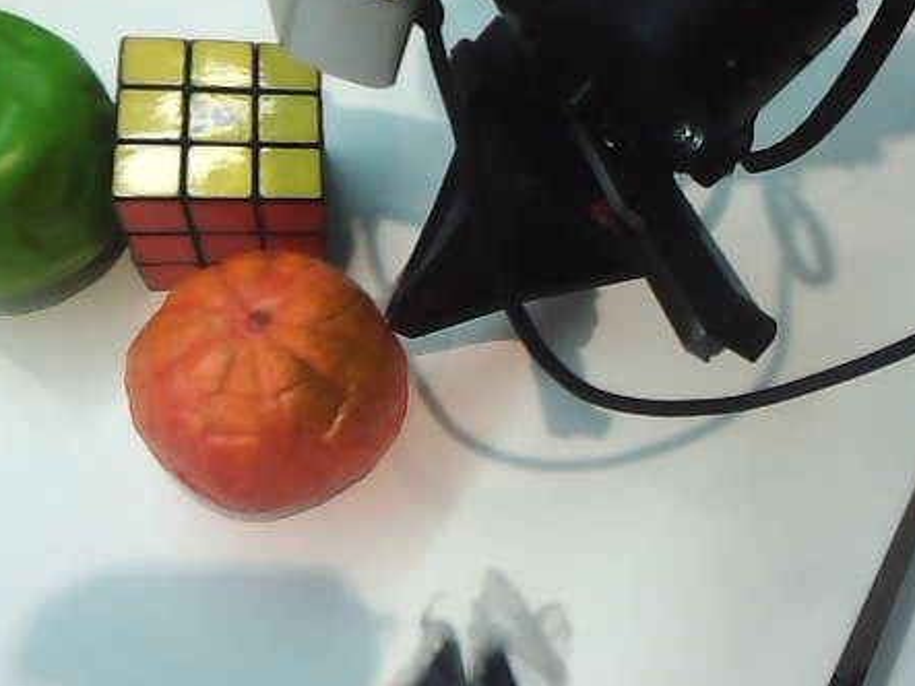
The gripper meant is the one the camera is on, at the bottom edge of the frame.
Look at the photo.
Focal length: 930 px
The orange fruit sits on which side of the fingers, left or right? The orange fruit? left.
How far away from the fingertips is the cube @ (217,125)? 0.218 metres away.
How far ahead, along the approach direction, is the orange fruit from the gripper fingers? 0.134 metres.
